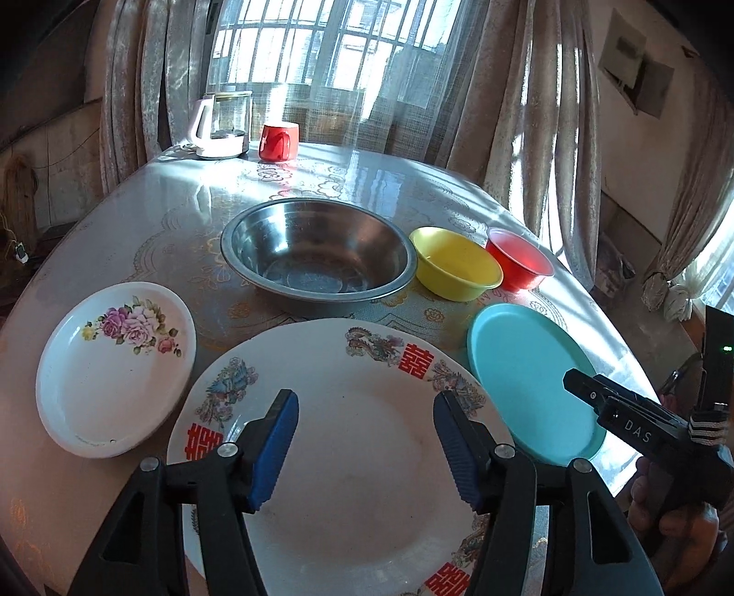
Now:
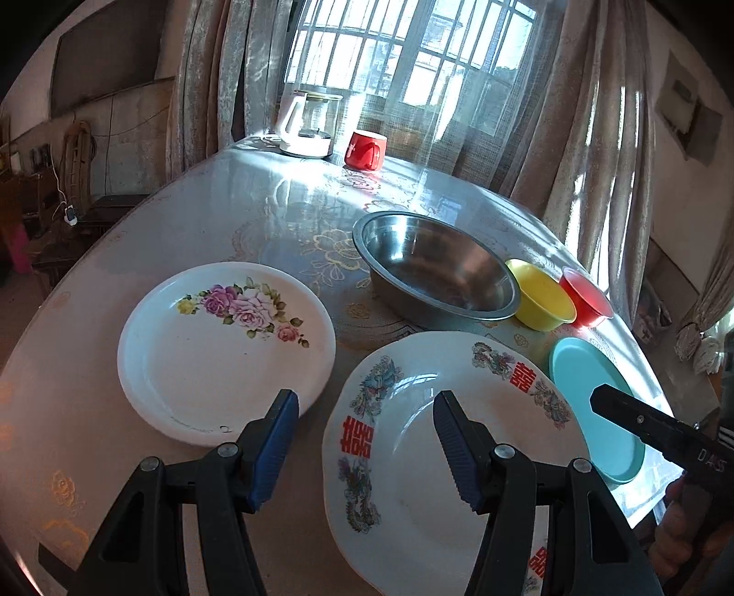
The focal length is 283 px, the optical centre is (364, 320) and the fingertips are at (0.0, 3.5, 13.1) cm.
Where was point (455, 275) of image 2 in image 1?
[349, 253]
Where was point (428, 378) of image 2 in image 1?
[292, 375]
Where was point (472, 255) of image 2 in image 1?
[364, 229]
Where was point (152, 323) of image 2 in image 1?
[61, 354]
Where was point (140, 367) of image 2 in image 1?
[52, 395]
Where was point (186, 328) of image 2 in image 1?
[88, 353]
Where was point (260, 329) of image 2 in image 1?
[144, 344]
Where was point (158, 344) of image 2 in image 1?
[68, 371]
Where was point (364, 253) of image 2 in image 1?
[228, 255]
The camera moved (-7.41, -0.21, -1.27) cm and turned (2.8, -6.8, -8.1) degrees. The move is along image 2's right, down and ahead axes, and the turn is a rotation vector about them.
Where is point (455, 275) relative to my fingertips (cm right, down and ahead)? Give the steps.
In image 1: (349, 253)
Lens distortion: small
With the camera's turn undone = (349, 253) rotated by (-2.8, 6.8, 8.1) degrees = (391, 268)
Shift in x = 391 − 455 = -64 px
Pixels from centre = 391 − 364 = 27 px
Depth = (focal length × move right − pixels from centre × move ahead) ÷ shift = (283 × (-7.41) − 27 × (-1.27)) ÷ (-64) = (-2097.03 − (-34.29)) ÷ (-64) = -2062.74 ÷ (-64) = 32.2 cm
Right of the camera ≈ 10.9 cm
Down from the camera ≈ -5.4 cm
Offset = (right, down, depth) − fingertips = (10.9, -5.4, 32.2) − (0.0, 3.5, 13.1) = (10.9, -8.9, 19.1) cm
Between the fingers? no
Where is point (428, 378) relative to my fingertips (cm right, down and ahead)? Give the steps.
In image 1: (292, 375)
Lens distortion: small
With the camera's turn undone = (292, 375) rotated by (-2.8, 6.8, 8.1) degrees = (318, 380)
Shift in x = 318 − 428 = -110 px
Pixels from centre = 318 − 364 = -46 px
Depth = (focal length × move right − pixels from centre × move ahead) ÷ shift = (283 × (-7.41) − (-46) × (-1.27)) ÷ (-110) = (-2097.03 − 58.42) ÷ (-110) = -2155.45 ÷ (-110) = 19.6 cm
Right of the camera ≈ 4.6 cm
Down from the camera ≈ 4.2 cm
Offset = (right, down, depth) − fingertips = (4.6, 4.2, 19.6) − (0.0, 3.5, 13.1) = (4.6, 0.7, 6.5) cm
Between the fingers? no
